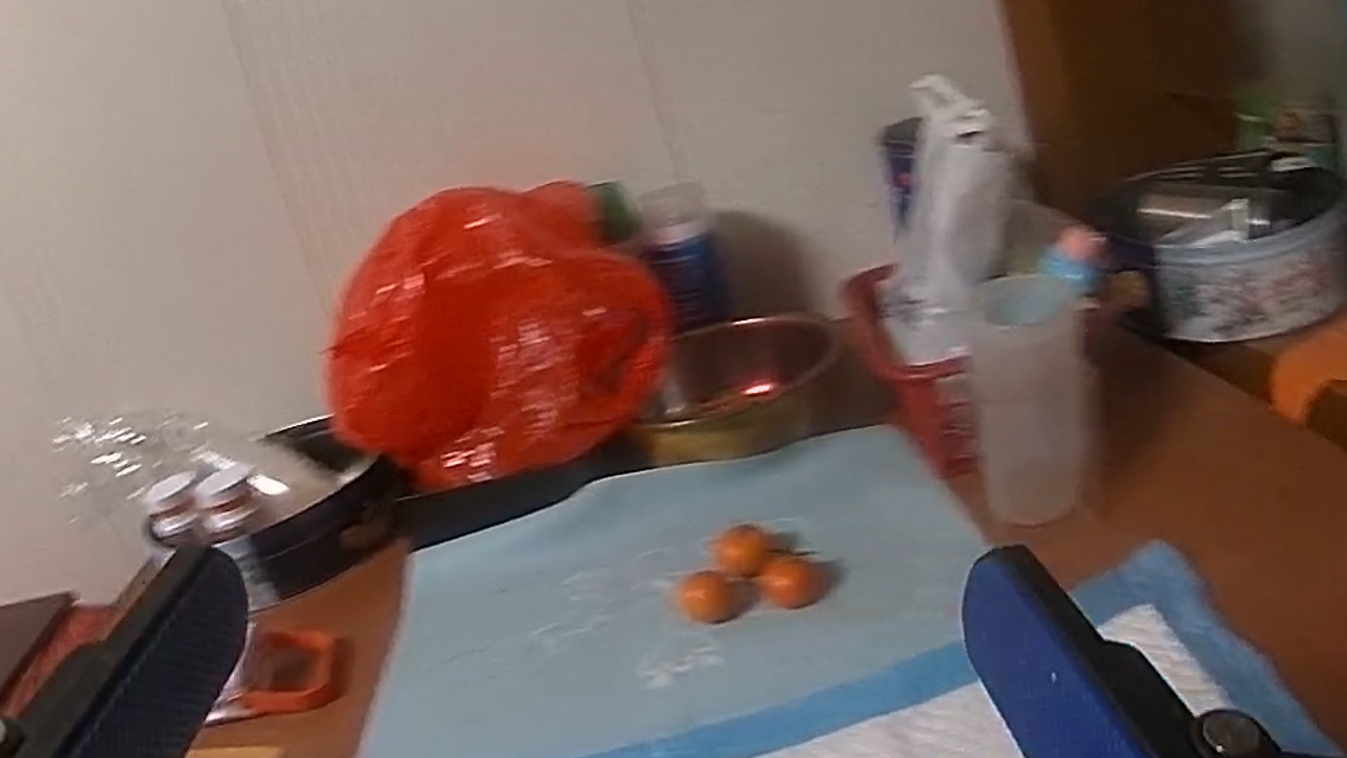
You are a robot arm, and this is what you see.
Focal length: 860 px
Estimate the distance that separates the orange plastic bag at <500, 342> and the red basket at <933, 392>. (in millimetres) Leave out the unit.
321
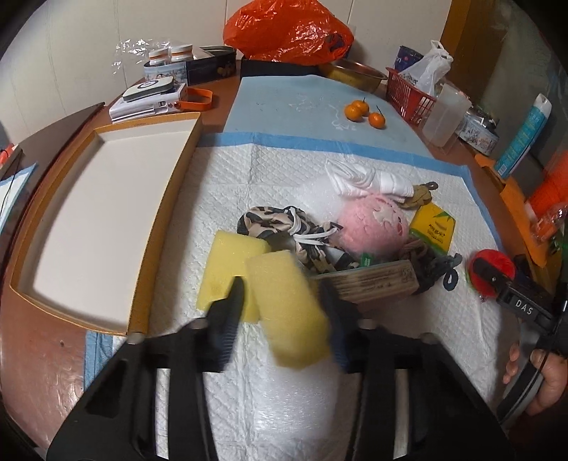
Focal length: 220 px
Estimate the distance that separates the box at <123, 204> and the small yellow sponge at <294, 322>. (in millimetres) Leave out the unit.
224
